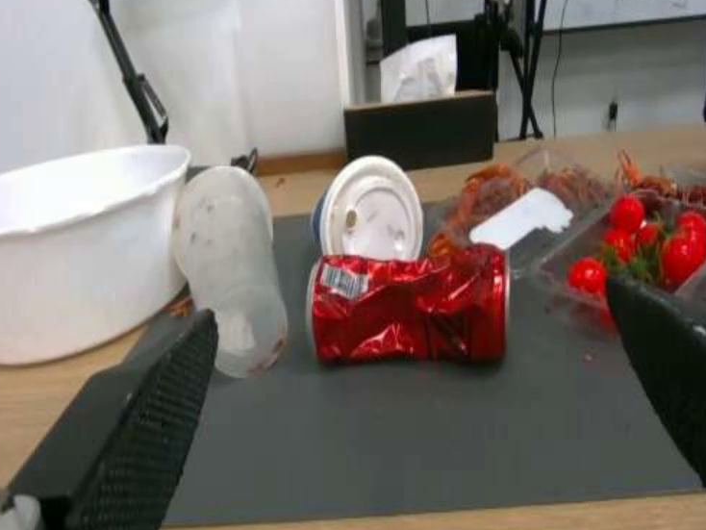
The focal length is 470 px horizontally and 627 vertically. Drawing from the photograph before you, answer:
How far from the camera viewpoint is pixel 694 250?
35.2 centimetres

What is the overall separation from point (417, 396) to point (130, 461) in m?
0.235

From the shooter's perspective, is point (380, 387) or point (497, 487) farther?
point (380, 387)

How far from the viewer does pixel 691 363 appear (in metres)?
0.085

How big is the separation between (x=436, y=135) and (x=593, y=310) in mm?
426

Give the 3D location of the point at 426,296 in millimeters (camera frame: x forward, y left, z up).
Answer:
(309, -49, -16)

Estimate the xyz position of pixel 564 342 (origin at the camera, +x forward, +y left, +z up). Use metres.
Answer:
(0.327, -0.150, -0.042)

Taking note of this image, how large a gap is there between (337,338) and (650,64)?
3030 mm

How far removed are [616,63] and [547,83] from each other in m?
0.391

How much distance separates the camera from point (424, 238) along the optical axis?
490 mm

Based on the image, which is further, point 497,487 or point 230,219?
point 230,219

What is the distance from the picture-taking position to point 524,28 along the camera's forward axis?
206.3 cm

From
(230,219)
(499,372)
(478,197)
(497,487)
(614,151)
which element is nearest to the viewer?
(497,487)

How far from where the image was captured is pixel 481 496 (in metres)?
0.234

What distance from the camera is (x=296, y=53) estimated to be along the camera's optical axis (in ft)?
2.450

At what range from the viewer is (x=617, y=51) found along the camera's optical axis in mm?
2622

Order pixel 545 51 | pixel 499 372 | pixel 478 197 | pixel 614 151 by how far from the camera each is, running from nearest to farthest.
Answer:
pixel 499 372
pixel 478 197
pixel 614 151
pixel 545 51

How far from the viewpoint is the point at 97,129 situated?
846 millimetres

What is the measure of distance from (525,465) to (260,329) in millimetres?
183

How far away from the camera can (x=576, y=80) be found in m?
2.689

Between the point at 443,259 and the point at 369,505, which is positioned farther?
the point at 443,259

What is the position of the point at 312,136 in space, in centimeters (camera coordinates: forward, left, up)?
(78.8, 6.8, 16.2)

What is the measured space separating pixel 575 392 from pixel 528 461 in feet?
0.198
